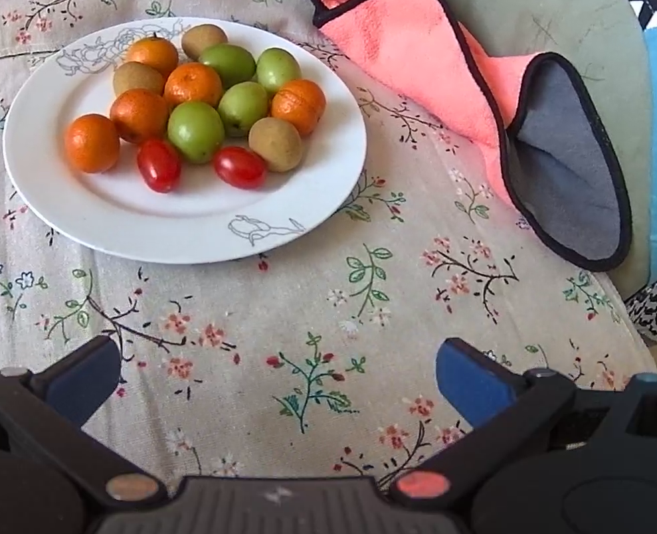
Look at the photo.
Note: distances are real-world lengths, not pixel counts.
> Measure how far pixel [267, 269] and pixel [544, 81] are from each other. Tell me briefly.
Straight-line distance, pixel [267, 269] to pixel [544, 81]: 21.9 cm.
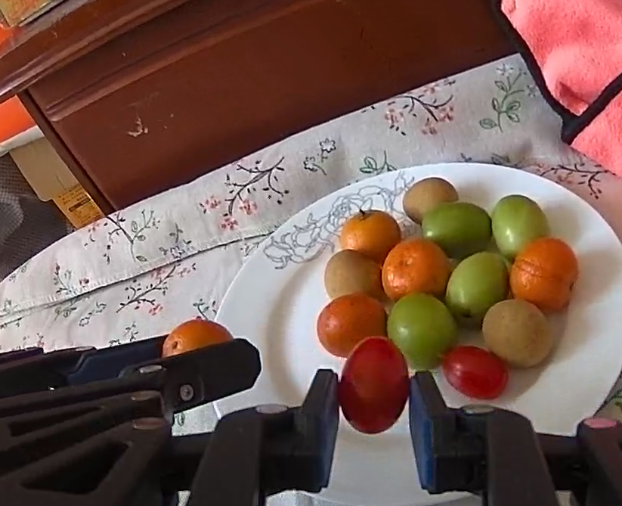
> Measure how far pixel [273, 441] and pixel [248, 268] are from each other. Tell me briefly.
Straight-line distance, pixel [273, 441] to pixel [248, 268]: 22.1 cm.
